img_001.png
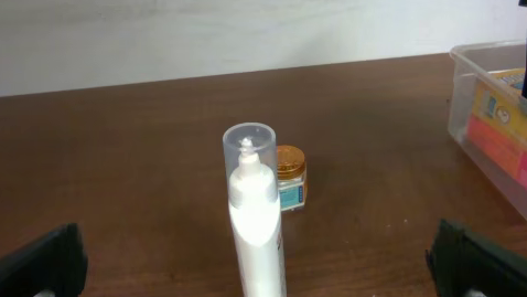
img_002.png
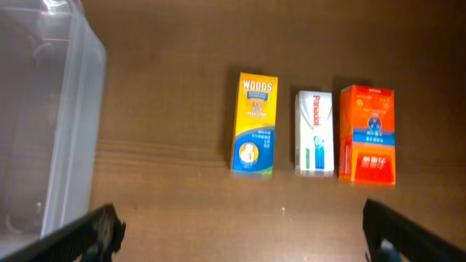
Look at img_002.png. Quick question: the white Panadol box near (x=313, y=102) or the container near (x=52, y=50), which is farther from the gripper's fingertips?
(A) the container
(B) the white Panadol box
(A)
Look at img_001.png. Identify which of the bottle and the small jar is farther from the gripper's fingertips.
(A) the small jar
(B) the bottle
(A)
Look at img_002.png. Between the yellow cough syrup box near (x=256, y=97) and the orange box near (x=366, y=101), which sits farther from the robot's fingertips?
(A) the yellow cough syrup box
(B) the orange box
(B)
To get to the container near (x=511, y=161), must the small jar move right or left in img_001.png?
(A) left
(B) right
(B)
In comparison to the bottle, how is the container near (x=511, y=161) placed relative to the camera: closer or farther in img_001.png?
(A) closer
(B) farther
(B)
